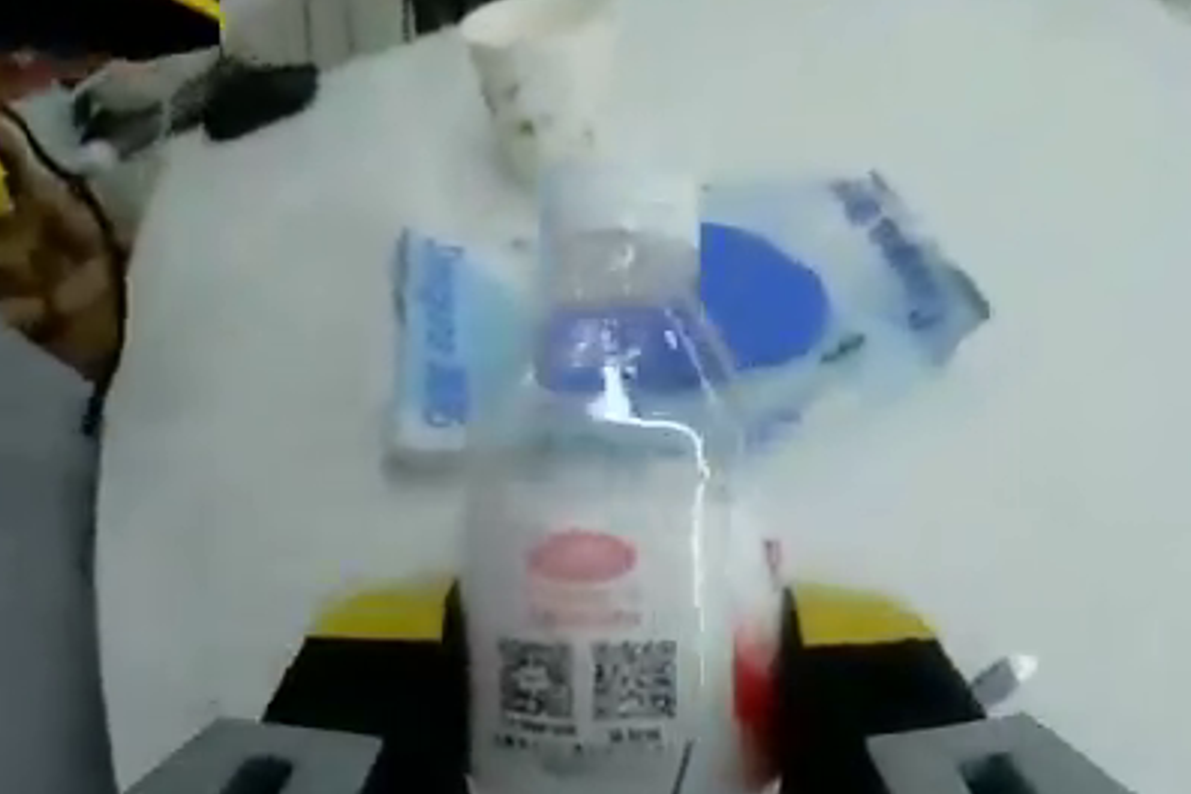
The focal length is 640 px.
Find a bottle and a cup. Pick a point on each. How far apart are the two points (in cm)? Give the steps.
Bottle: pixel (621, 590), depth ≈ 7.8 cm
Cup: pixel (539, 46), depth ≈ 25.9 cm
Offset in the image plane ≈ 15.3 cm
Depth offset = 25.9 − 7.8 = 18.1 cm
Total distance = √(offset in the image plane² + depth offset²) = √(15.3² + 18.1²) = 23.7 cm
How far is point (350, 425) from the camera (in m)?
0.225
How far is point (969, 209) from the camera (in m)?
0.285
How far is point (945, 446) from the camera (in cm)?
19.8
